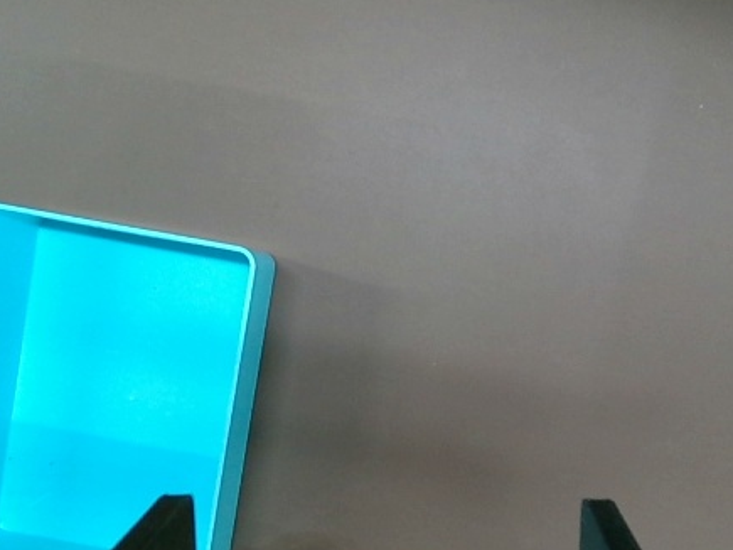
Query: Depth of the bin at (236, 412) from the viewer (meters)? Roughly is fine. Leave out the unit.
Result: 0.55
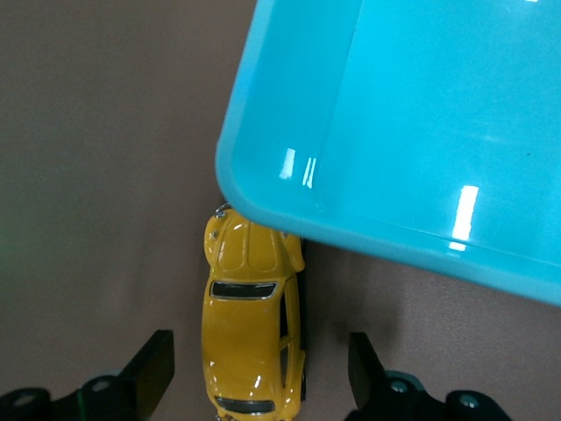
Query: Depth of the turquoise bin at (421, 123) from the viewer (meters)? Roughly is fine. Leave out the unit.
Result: 0.16
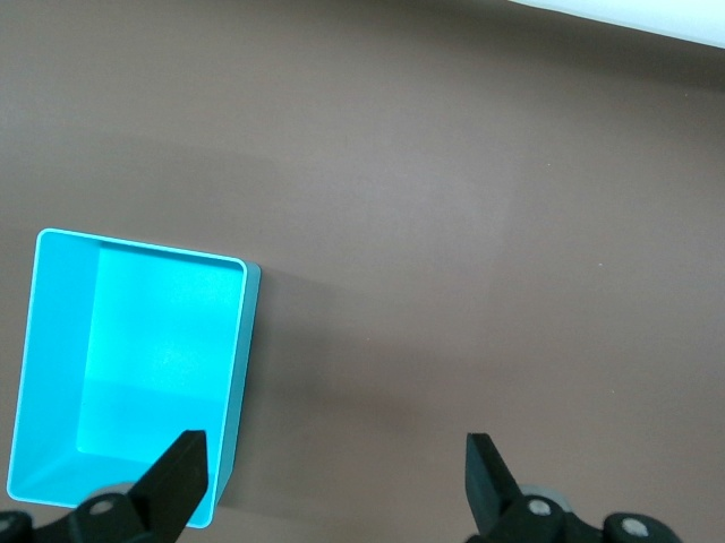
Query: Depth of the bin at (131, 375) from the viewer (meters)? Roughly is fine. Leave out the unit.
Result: 0.61
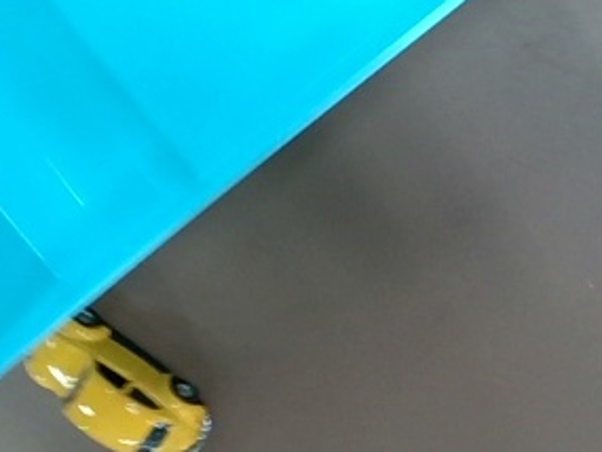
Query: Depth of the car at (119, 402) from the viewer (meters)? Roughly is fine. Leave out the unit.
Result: 0.44
